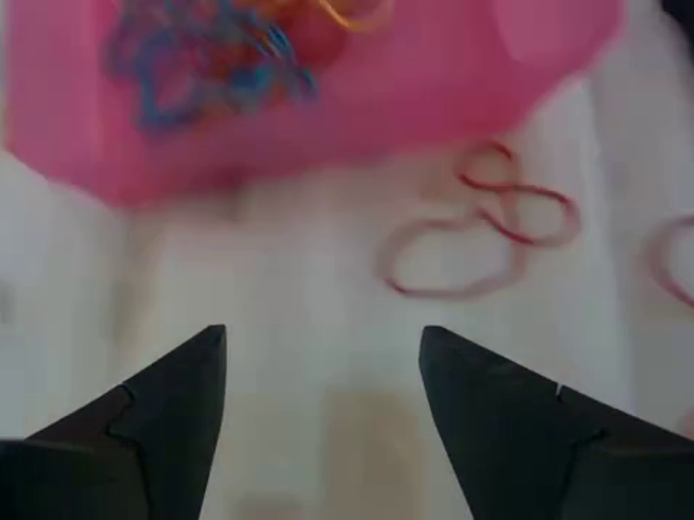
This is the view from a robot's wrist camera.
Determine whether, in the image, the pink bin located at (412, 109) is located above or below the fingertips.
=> Above.
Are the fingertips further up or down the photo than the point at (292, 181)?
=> Down.
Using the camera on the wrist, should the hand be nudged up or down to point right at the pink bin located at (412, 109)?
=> Up.
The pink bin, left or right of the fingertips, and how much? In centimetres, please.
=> 4.9 cm to the right.
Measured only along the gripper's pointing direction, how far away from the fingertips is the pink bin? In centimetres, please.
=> 13.0 cm.
